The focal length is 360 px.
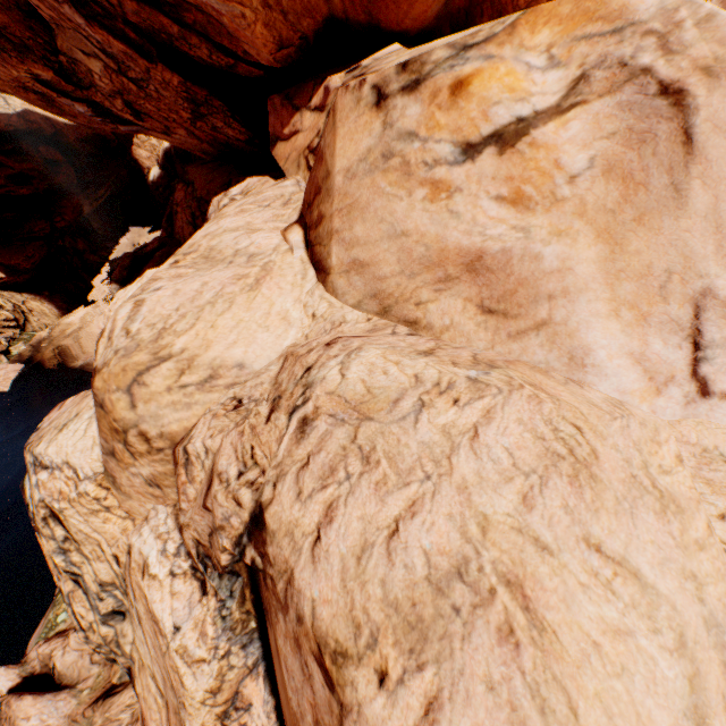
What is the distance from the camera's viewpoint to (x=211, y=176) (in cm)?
1694

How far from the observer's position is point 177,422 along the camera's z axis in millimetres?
5062

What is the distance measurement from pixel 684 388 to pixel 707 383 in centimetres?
20

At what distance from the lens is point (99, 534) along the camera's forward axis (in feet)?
21.3

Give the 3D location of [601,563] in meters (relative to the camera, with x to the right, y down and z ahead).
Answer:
(1.53, 1.28, 2.33)

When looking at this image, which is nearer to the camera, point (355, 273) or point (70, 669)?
point (355, 273)

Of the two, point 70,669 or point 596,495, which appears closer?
point 596,495

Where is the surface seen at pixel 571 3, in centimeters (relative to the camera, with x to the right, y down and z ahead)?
(235, -405, 409)

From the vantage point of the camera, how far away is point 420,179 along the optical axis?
15.6 ft

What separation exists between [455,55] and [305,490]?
5.48 metres

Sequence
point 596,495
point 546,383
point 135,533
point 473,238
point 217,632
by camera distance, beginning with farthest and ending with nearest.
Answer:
point 135,533 > point 217,632 > point 473,238 > point 546,383 > point 596,495

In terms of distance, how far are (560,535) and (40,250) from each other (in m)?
40.3

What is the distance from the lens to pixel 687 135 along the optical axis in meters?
3.59

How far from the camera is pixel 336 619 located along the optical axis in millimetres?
2432

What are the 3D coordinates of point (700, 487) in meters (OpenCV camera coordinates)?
(3.36, 1.24, 3.61)

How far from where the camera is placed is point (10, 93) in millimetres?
19203

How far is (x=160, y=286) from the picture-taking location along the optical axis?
604cm

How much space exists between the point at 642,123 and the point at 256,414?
5.20m

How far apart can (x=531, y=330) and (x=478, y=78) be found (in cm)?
307

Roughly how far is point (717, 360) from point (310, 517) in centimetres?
441

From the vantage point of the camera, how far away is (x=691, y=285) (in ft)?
12.5

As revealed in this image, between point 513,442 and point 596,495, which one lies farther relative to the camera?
point 513,442

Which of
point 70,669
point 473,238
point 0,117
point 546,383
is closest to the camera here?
point 546,383
